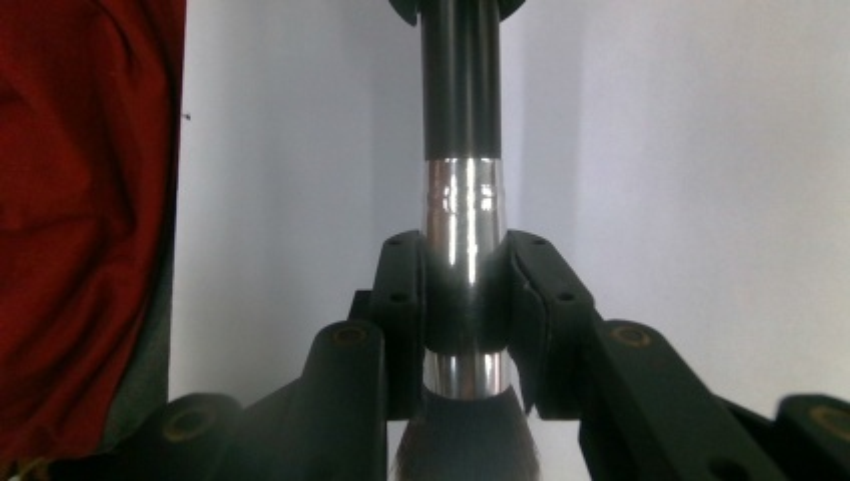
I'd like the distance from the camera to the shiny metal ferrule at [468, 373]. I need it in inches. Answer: 3.4
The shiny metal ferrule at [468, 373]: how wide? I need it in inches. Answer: 0.6
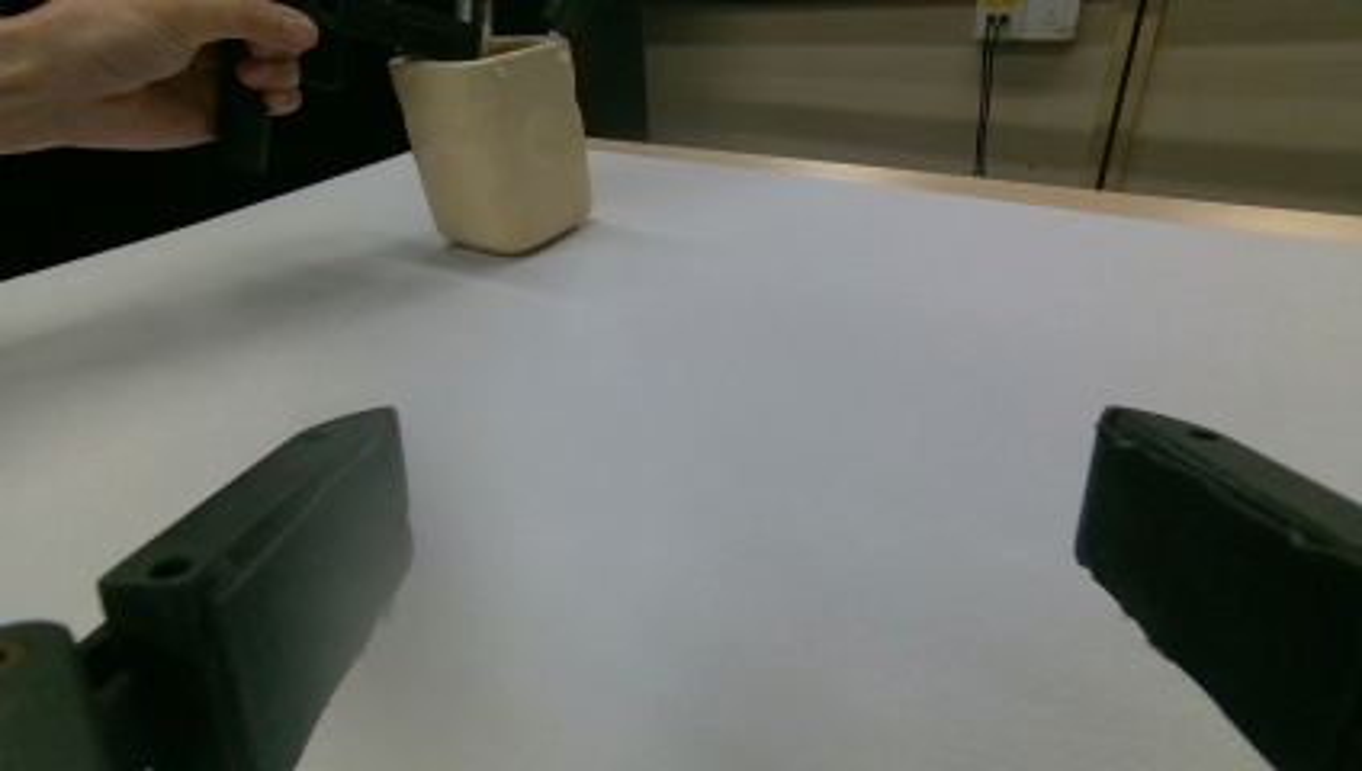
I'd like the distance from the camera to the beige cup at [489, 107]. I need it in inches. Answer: 14.3
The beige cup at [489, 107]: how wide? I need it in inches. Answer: 3.8
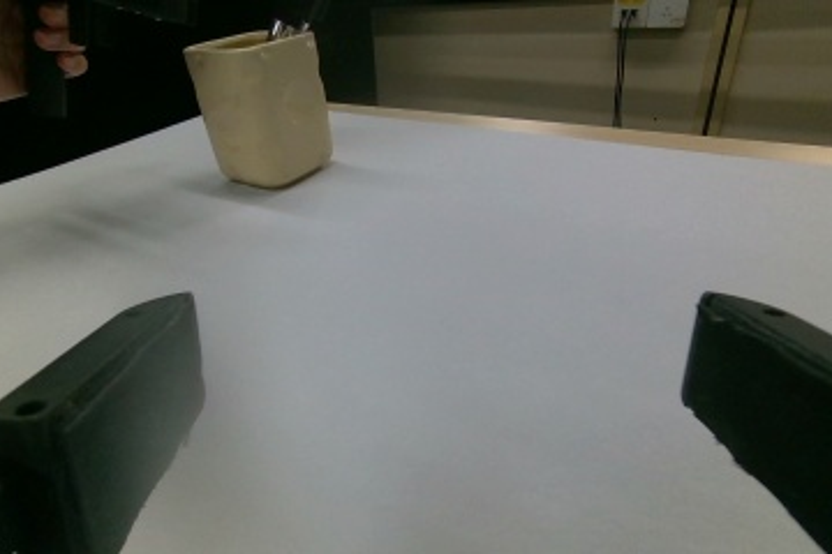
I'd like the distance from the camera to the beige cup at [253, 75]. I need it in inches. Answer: 14.1
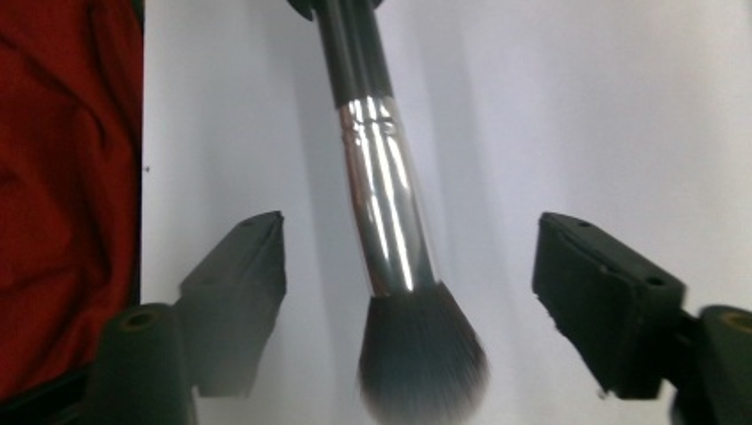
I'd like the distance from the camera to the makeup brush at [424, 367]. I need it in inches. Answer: 3.5
